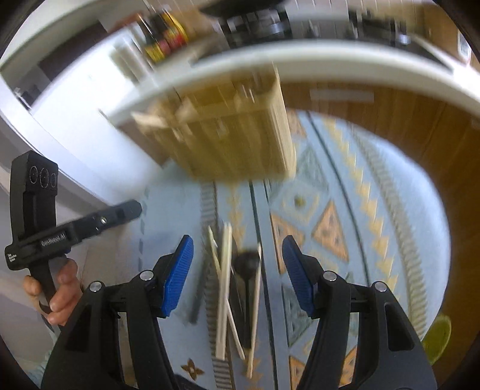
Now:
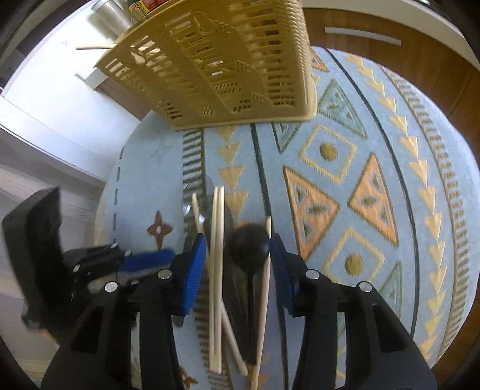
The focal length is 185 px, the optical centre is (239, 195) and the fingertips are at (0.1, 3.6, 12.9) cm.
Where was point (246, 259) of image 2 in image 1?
[244, 271]
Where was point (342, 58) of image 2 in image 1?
[319, 124]
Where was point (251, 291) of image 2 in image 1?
[248, 293]
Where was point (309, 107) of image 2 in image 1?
[288, 169]
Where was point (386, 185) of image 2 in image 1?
[340, 221]
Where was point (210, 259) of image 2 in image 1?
[221, 272]
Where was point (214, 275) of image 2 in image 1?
[224, 283]
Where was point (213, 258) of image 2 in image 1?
[223, 272]
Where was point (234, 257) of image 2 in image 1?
[237, 270]
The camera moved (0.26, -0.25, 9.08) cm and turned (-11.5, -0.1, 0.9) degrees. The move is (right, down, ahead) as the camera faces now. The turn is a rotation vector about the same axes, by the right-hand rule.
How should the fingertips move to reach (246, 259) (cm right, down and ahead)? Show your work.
Match in image 1: (244, 271)
Lens distortion: too large to triangulate
Estimated depth ≈ 14.4 cm
Right of the camera ≈ 0.5 cm
Down from the camera ≈ 5.3 cm
From the fingertips = (right, down, depth) - fingertips = (0.5, 5.3, 14.4) - (0.1, 3.6, 12.9) = (0.4, 1.7, 1.5) cm
Between the fingers? no
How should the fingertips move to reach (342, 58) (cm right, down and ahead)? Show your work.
Match in image 1: (319, 124)
Lens distortion: too large to triangulate
Estimated depth ≈ 16.7 cm
Right of the camera ≈ 13.8 cm
Down from the camera ≈ -18.4 cm
From the fingertips = (right, down, depth) - fingertips = (13.8, -18.4, 16.7) - (0.1, 3.6, 12.9) = (13.7, -22.0, 3.8) cm
Between the fingers? no
